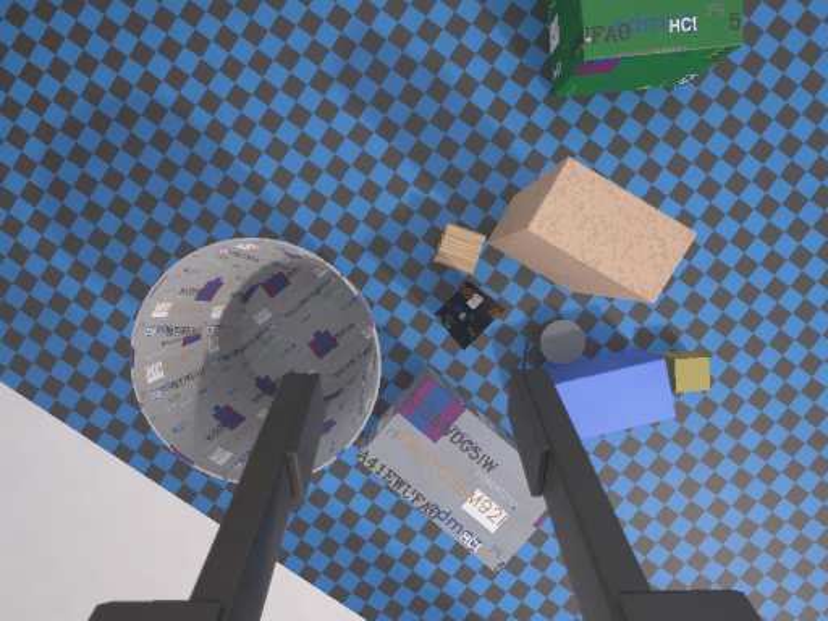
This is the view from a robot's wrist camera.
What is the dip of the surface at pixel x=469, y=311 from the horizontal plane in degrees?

75

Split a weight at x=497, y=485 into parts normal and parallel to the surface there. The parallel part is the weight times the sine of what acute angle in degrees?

0

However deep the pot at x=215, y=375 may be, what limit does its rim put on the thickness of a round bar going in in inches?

6

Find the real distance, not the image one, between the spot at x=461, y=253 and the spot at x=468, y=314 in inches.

2

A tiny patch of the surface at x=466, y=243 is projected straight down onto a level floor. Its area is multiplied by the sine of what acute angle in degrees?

90

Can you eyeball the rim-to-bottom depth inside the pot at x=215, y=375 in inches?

5

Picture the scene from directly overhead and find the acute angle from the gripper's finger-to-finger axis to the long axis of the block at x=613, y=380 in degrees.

12

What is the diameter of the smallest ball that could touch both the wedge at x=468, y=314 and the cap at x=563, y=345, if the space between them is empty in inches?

2

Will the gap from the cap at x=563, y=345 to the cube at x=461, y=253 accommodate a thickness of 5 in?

nope

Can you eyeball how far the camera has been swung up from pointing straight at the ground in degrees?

5

